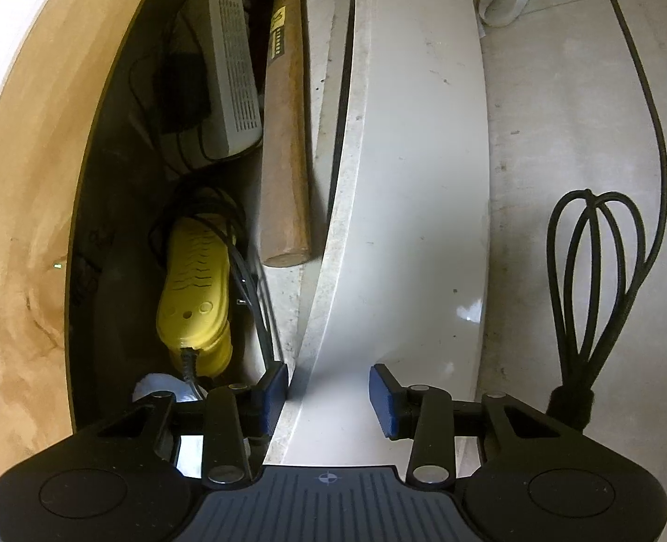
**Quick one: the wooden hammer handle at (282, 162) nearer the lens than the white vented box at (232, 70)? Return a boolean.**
True

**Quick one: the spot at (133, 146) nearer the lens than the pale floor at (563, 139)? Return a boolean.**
False

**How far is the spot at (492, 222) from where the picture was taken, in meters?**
Roughly 0.295 meters.

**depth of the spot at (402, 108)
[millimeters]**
Roughly 162 millimeters.

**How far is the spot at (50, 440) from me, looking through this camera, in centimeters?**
Roughly 9.6 centimeters.

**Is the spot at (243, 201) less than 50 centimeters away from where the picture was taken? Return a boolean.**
True

